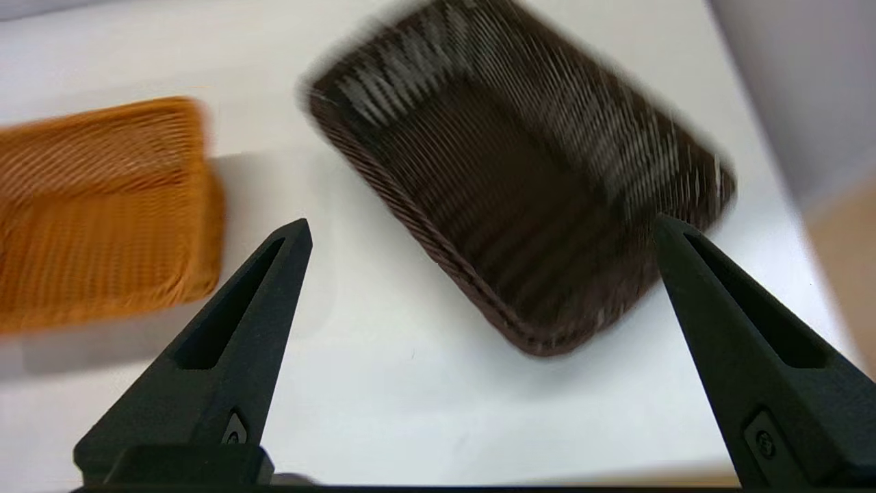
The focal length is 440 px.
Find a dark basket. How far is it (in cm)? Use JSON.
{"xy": [519, 177], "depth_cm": 40.6}
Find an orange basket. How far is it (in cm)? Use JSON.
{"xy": [102, 206], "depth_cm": 45.5}
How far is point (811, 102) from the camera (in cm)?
36.8
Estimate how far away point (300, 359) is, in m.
0.385
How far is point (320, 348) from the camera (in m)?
0.386
